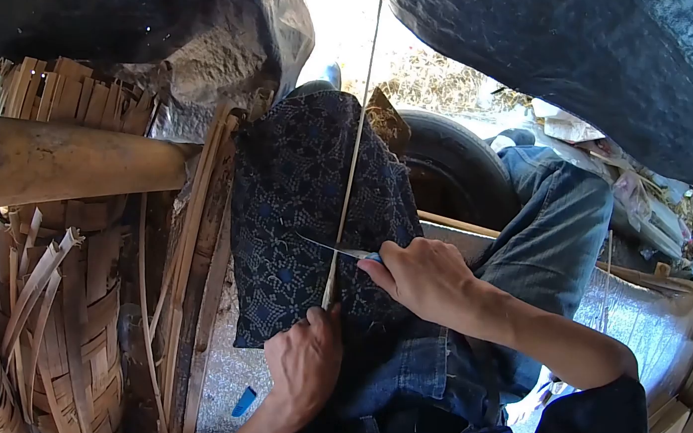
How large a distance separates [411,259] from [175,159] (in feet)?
1.137

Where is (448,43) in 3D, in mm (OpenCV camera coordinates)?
(196, -314, 478)

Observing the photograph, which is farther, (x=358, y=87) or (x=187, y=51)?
(x=358, y=87)

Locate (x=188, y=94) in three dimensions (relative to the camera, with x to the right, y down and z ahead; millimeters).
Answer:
(-385, -295, 631)

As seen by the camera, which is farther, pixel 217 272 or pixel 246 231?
pixel 217 272

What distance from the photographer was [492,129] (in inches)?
37.38

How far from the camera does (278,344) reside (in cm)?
28.8

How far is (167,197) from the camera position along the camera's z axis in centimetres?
52.0

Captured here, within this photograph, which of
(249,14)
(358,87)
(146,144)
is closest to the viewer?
(146,144)

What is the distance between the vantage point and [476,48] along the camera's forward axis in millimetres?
450

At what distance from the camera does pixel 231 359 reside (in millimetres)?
515

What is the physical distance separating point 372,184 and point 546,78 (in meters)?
0.389

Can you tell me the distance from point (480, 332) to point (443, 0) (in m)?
0.454

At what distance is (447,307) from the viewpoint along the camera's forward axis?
0.905 feet

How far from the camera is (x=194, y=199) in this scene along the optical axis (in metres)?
0.460

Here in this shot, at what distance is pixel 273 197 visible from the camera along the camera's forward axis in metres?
0.356

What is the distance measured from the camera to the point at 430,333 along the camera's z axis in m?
0.348

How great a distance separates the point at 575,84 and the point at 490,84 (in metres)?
0.646

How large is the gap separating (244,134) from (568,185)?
0.543m

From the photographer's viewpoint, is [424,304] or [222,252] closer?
[424,304]

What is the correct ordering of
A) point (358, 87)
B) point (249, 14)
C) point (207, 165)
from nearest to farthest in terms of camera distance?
1. point (249, 14)
2. point (207, 165)
3. point (358, 87)

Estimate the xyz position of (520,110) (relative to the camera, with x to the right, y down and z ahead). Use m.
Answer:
(0.697, -0.399, 1.011)

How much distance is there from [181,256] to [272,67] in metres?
0.376
